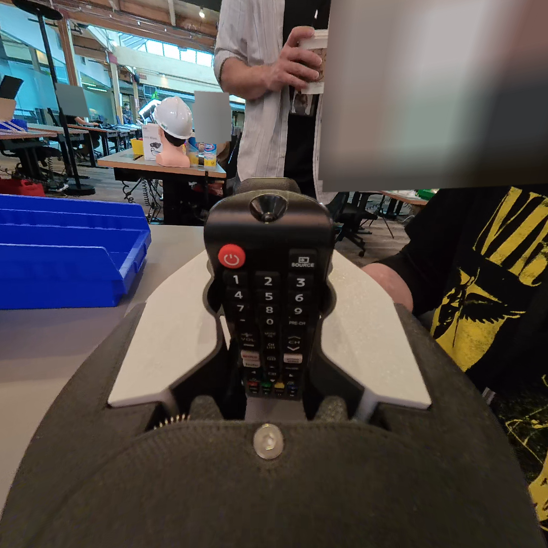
The surface at (197, 352) or the surface at (539, 274): which one is farther away from the camera?
The farther one is the surface at (539, 274).
From the camera's point of view, which is nearer: the surface at (235, 151) or the surface at (246, 76)?
The surface at (246, 76) sits closer.
Find the distance between the surface at (438, 369) and the camera.
It's roughly 6.8 centimeters from the lens.
What's the depth of the surface at (251, 91) in this frame?
Estimated at 75.1 centimeters.
